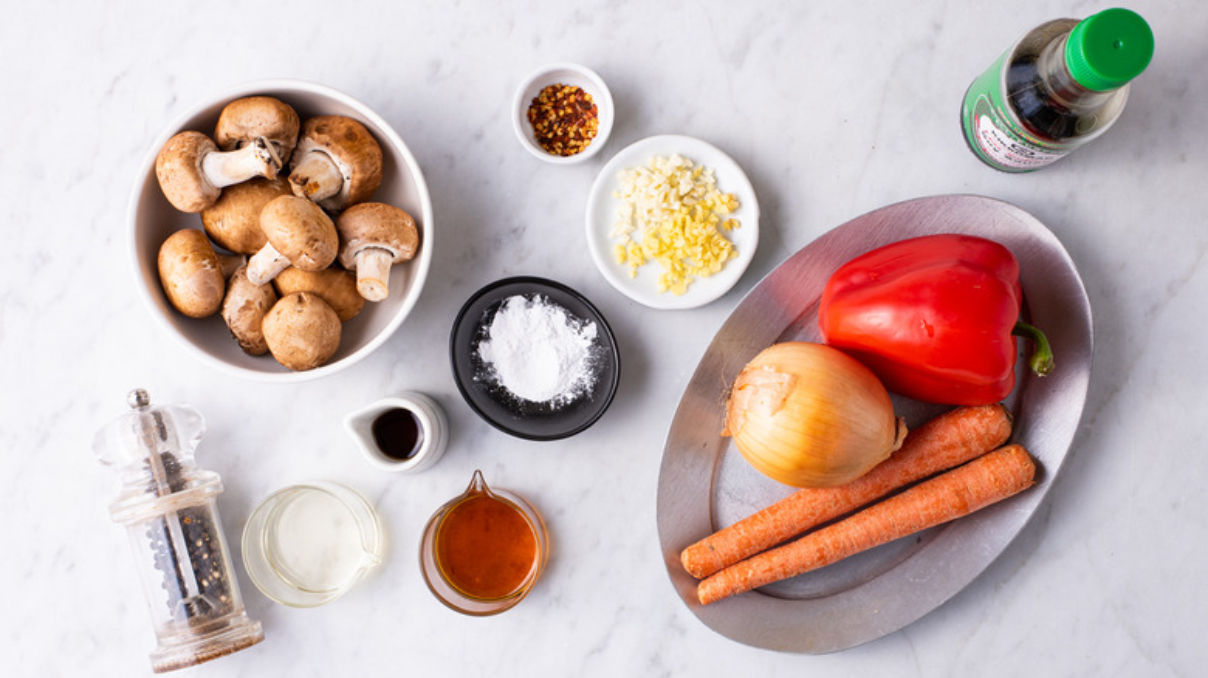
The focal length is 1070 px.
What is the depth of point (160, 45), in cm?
64.6
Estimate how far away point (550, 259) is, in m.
0.635
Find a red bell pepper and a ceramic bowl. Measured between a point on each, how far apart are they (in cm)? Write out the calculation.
Red bell pepper: pixel (933, 318), depth ≈ 54.3 cm
Ceramic bowl: pixel (169, 220), depth ≈ 60.3 cm
Gap across the image ≈ 41.6 cm
Depth gap = 60.3 - 54.3 = 6.0 cm
Total distance = √(gap across the image² + depth gap²) = √(41.6² + 6.0²) = 42.0 cm
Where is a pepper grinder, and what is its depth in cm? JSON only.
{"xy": [174, 534], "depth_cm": 61.4}
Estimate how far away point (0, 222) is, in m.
0.653
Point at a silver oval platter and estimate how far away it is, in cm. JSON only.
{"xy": [909, 561], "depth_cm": 61.2}
